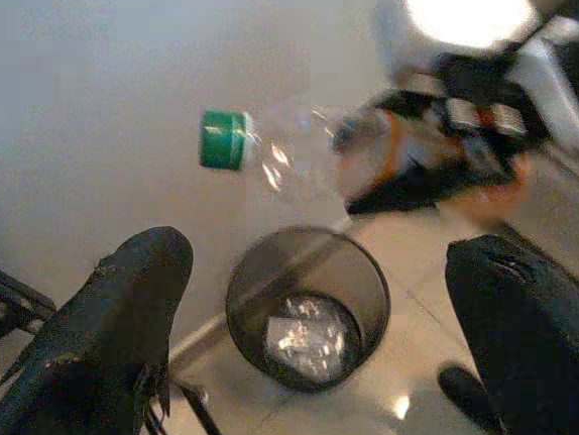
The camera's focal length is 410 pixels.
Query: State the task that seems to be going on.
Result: Throwing a bottle into a bin.
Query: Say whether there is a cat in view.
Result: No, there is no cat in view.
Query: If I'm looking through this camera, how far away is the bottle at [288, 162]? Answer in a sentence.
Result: The distance between the lens and the bottle at [288, 162] is 20.9 centimeters.
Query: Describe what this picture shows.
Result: A blurry robot arm holds a clear plastic item with a green cap near a dark round bin on a pale tiled floor, with two black gripper fingers at the edges.
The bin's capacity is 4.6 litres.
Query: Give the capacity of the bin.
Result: The bin's capacity is 4.6 litres.
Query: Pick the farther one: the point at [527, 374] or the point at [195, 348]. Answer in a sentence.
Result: Ranking the point at [527, 374] and the point at [195, 348] by depth, the farther comes out as the point at [195, 348].
